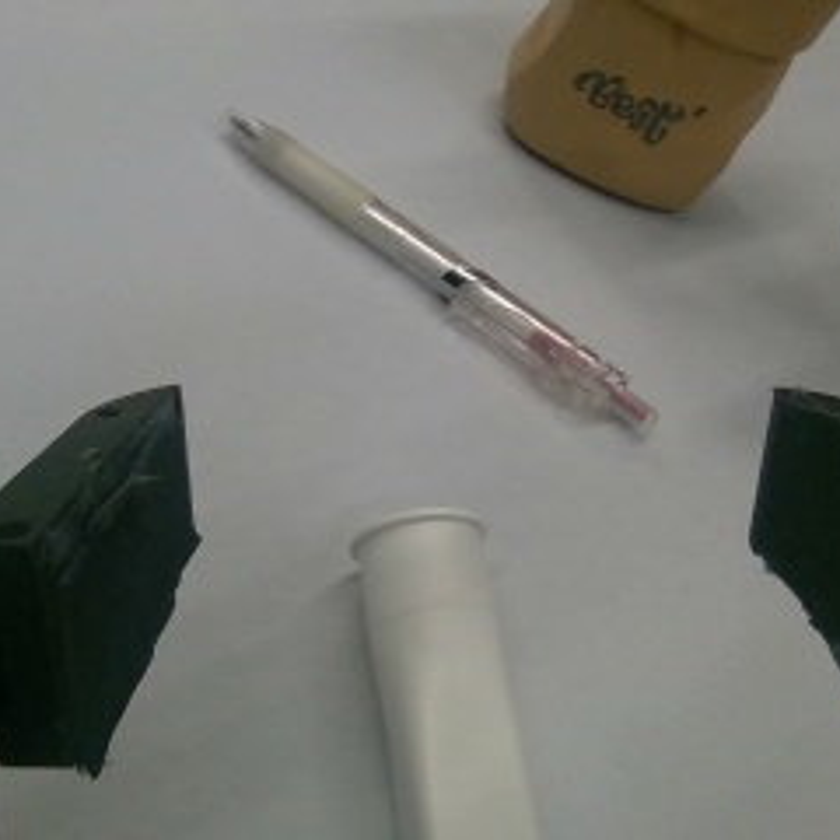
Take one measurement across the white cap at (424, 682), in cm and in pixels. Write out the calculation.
Actual span ≈ 2.2 cm
Endpoints: (376, 690), (504, 669)
Span in the image = √((504 - 376)² + (690 - 669)²) = 130 px
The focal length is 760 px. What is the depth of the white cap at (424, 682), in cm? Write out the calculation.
Depth = focal length · actual span / span in the image = 760 · 2.2 / 130 = 12.9 cm
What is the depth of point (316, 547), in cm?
15.8
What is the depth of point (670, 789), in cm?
14.7
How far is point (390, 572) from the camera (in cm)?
13.6
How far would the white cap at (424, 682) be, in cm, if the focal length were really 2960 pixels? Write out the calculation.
Depth = focal length · actual span / span in the image = 2960 · 2.2 / 130 = 50.1 cm
